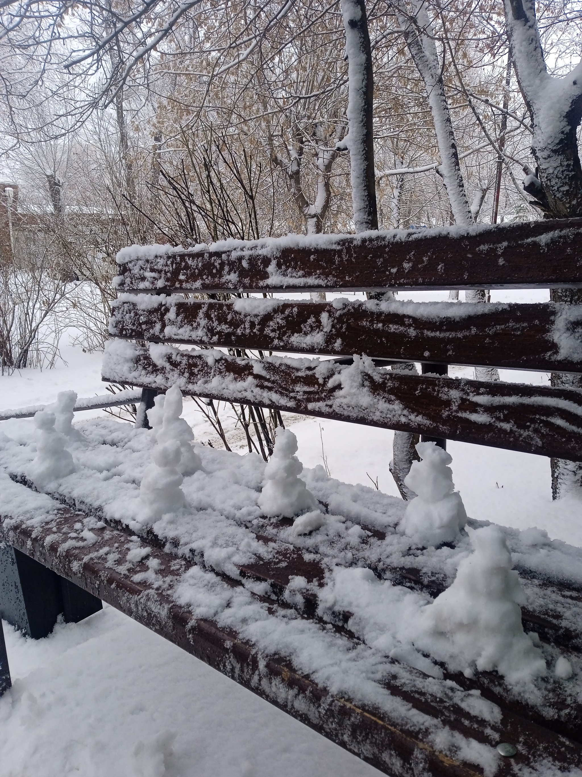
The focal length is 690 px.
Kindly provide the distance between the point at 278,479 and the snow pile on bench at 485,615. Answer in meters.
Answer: 0.445
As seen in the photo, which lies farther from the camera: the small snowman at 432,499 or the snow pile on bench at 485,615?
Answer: small snowman
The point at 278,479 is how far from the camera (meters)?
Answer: 1.147
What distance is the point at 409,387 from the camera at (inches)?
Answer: 48.1
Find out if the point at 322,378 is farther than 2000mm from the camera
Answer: no
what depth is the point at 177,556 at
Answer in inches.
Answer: 40.7
